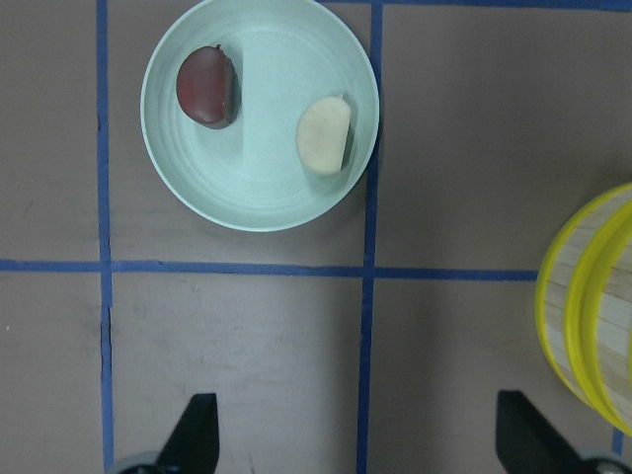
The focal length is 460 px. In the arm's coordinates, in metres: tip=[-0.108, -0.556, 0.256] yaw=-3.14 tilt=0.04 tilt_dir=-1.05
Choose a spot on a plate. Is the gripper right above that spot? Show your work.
Plate: at (240, 175)
Where the gripper would land: (337, 280)
Gap right in the picture ≈ -0.087 m
Gap up in the picture ≈ 0.096 m
Picture right, in the arm's axes = (cos(yaw), sin(yaw)) = (cos(-3.14), sin(-3.14)) = (-1.000, -0.002)
Picture up, in the arm's axes = (-sin(yaw), cos(yaw)) = (0.002, -1.000)
Move = gap right × picture right + gap up × picture up = -0.087 × (-1.000, -0.002) + 0.096 × (0.002, -1.000) = (0.087, -0.096) m
New position = tip + move = (-0.108, -0.556) + (0.087, -0.096) = (-0.021, -0.652) m
Length of the move = √(0.087² + (-0.096)²) = 0.130 m
Lined up (within 0.02 m)? 0.130 ≥ 0.02, so no
